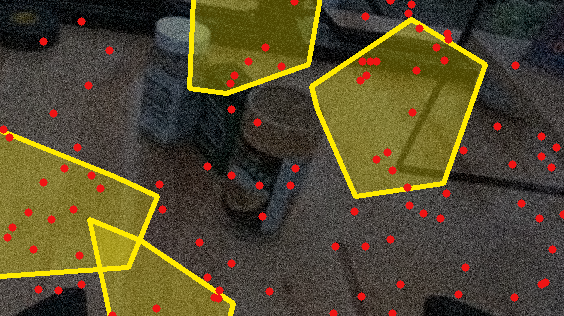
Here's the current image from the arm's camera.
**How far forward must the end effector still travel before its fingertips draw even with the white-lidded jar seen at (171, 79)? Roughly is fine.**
361 mm forward.

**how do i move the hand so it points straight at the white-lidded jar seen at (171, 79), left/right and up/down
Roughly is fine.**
Go 40 mm to the left and 14 mm up.

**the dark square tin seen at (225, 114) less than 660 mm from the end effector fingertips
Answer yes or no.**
Yes

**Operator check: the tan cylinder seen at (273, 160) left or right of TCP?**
Going by the photo, right.

